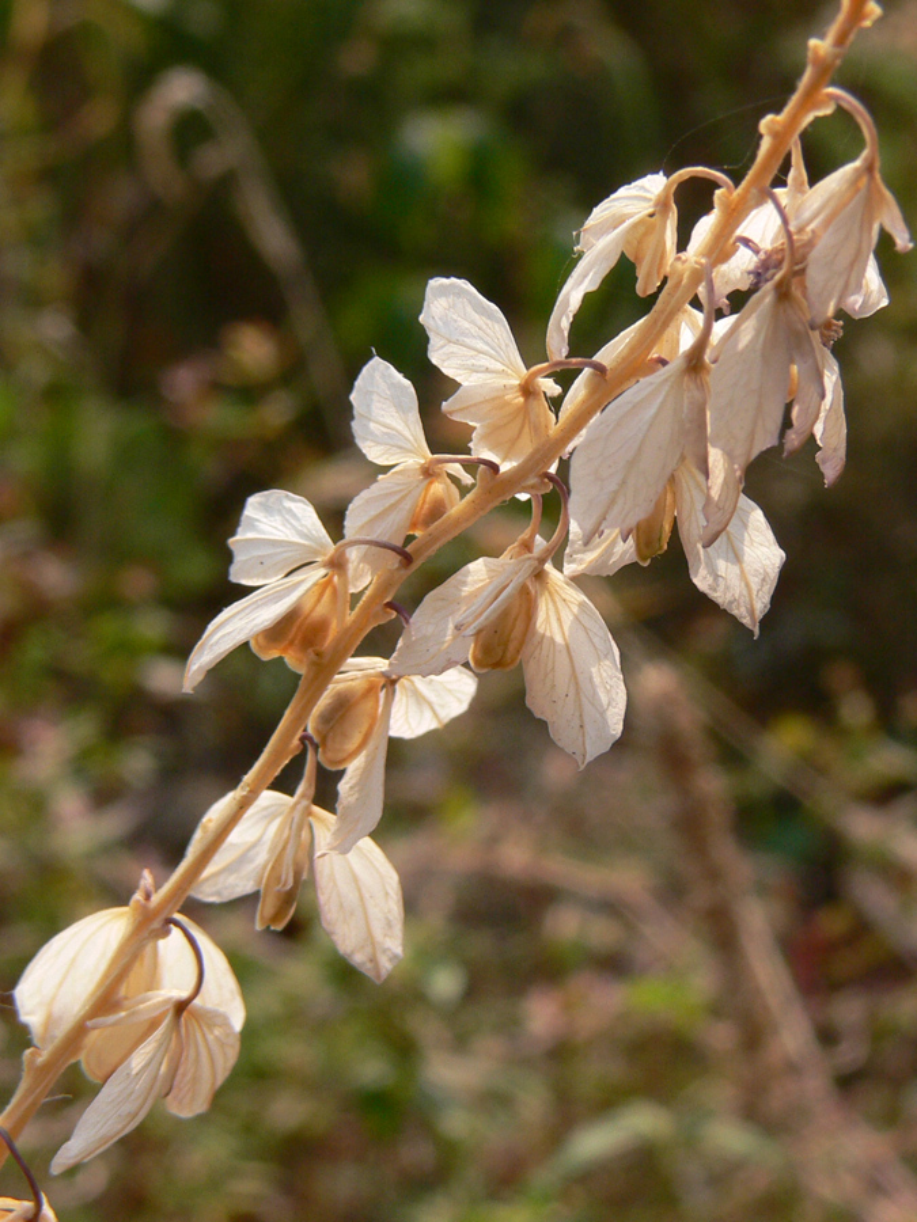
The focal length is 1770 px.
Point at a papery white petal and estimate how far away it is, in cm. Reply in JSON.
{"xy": [756, 390], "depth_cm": 9.8}
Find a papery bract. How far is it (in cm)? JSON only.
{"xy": [271, 566], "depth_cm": 11.3}
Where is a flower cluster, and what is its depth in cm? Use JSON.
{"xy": [488, 603], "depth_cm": 10.5}
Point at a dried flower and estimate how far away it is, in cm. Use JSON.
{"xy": [529, 636], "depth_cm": 10.9}
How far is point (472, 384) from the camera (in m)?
0.110
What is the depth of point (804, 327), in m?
0.099
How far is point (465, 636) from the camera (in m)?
0.104
